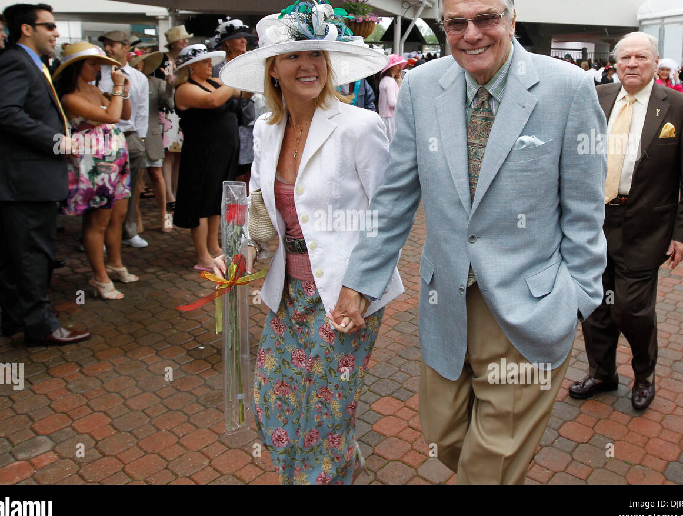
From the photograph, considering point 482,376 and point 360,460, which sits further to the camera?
point 360,460

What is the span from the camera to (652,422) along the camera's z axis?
3791 mm

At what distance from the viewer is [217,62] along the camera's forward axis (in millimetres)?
6326

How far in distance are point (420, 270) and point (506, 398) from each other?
1.81 feet

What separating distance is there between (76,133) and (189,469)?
3.00 m

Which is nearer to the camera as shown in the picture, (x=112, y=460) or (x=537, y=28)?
(x=112, y=460)

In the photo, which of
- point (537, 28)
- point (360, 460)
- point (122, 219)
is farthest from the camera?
point (537, 28)

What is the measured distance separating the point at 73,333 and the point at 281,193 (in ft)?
9.10

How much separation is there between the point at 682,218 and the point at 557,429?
1.37 m

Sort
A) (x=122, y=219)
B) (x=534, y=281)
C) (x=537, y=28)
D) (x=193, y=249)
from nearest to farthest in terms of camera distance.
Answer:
(x=534, y=281), (x=122, y=219), (x=193, y=249), (x=537, y=28)

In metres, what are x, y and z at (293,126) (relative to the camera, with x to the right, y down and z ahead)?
(-0.21, -0.57, 2.81)

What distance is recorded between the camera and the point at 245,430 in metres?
3.61

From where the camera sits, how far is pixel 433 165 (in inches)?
88.4

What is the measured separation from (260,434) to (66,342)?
7.82 ft

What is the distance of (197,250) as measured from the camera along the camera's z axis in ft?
20.6

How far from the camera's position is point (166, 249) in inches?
278

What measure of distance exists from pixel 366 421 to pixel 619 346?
7.46 feet

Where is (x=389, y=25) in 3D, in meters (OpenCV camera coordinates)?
(1.59, -7.68, 21.27)

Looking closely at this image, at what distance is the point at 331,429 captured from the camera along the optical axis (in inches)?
109

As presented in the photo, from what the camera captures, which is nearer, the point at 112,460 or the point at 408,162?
the point at 408,162

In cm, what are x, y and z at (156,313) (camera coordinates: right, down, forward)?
(-151, 46, 533)

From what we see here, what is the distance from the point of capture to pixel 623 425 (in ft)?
12.3

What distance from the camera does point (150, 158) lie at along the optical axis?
7625 millimetres
